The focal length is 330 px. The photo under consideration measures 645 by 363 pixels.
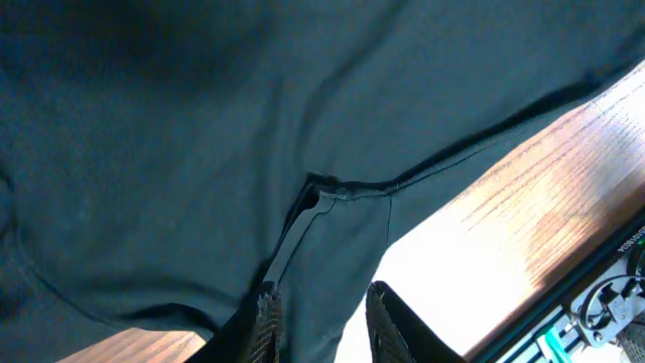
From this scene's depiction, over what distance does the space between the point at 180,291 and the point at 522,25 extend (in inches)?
14.55

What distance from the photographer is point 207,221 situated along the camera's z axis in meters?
0.253

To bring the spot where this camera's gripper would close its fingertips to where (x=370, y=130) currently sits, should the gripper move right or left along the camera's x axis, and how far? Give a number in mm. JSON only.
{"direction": "right", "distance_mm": 39}

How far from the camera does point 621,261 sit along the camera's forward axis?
32.1cm

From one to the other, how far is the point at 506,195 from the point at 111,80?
343 millimetres

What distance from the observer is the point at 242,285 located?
26.5 cm

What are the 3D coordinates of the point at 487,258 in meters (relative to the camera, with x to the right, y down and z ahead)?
(0.157, 0.074, 0.315)

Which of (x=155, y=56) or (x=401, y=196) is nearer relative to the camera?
(x=155, y=56)

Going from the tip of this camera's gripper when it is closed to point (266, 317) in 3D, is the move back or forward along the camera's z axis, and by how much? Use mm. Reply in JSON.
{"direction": "back", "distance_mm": 18}

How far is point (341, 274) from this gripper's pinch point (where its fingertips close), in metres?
0.188

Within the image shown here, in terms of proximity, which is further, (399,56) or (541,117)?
(541,117)

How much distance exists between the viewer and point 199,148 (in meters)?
0.245

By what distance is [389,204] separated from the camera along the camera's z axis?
283mm

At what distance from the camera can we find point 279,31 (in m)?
0.246

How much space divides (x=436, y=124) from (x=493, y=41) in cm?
8.9

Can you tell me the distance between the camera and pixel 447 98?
11.18 inches

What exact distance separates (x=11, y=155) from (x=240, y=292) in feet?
0.607

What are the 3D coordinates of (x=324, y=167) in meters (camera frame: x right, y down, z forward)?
(-0.001, -0.012, 0.268)

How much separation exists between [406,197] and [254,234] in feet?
0.438

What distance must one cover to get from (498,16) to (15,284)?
43.4cm

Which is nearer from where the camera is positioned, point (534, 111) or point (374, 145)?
point (374, 145)

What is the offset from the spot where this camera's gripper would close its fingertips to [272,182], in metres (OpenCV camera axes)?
(-0.040, -0.034, 0.165)

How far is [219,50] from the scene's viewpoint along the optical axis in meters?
0.239

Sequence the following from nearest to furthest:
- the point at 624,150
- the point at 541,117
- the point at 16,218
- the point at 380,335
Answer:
1. the point at 380,335
2. the point at 16,218
3. the point at 541,117
4. the point at 624,150

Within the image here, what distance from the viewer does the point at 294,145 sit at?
0.853 ft

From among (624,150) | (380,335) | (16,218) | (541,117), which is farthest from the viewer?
(624,150)

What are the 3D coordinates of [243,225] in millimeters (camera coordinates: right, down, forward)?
(-65, 34, 260)
